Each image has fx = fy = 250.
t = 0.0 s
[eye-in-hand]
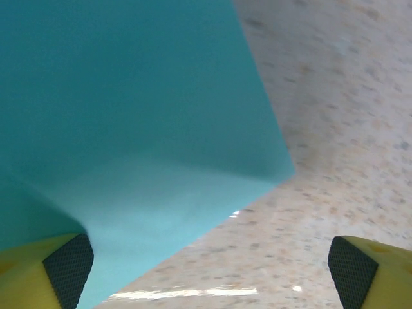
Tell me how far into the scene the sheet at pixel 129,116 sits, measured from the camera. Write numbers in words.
eighty-three millimetres
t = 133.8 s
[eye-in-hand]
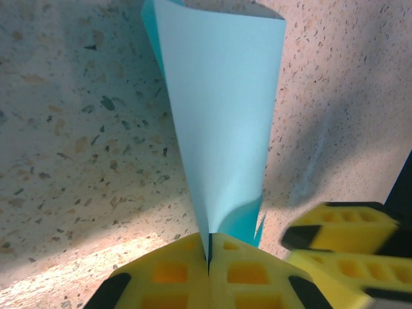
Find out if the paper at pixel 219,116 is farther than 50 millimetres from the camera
yep
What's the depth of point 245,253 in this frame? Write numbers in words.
seventy-four millimetres
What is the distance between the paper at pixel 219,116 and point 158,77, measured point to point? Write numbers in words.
thirty-two millimetres
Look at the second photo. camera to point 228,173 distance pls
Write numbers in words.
one hundred twenty-four millimetres
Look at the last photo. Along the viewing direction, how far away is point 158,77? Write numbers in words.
eighty-four millimetres
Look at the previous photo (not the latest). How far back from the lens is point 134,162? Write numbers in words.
eighty-eight millimetres
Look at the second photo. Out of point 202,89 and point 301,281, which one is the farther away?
point 202,89
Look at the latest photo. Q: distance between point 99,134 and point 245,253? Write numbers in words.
fifty-seven millimetres
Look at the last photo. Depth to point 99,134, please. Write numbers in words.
seventy-eight millimetres
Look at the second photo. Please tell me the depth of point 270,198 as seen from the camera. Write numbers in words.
one hundred seventy-one millimetres
